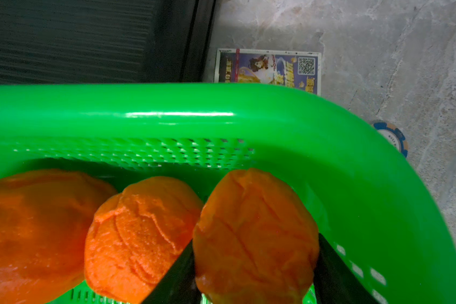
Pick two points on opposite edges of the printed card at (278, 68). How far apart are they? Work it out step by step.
Actual size ≈ 9.3 cm
Edge pixels: (217, 61), (320, 73)
Size in the image = √((320 − 217)² + (73 − 61)²) = 104 px
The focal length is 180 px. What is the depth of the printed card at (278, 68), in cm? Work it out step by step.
Depth = focal length × actual size ÷ size in the image = 180 × 9.3 ÷ 104 = 16.1 cm
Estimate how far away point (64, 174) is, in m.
0.113
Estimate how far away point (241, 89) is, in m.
0.065
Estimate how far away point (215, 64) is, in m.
0.163
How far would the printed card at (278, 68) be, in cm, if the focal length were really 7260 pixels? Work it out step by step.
Depth = focal length × actual size ÷ size in the image = 7260 × 9.3 ÷ 104 = 649.2 cm
